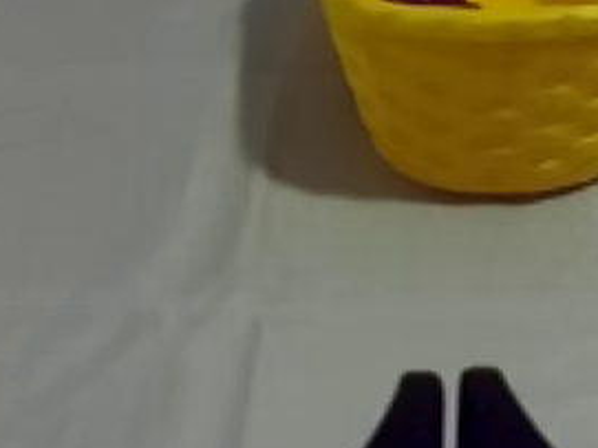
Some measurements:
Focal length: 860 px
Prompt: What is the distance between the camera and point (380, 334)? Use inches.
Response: 14.1 inches.

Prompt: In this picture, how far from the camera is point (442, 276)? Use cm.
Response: 38.0 centimeters.

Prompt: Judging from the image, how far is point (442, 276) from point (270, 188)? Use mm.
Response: 101 millimeters.

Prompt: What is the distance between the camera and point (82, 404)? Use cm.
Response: 34.2 centimeters.

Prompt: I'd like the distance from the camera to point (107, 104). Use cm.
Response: 48.9 centimeters.

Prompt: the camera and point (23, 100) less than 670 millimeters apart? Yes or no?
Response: Yes.

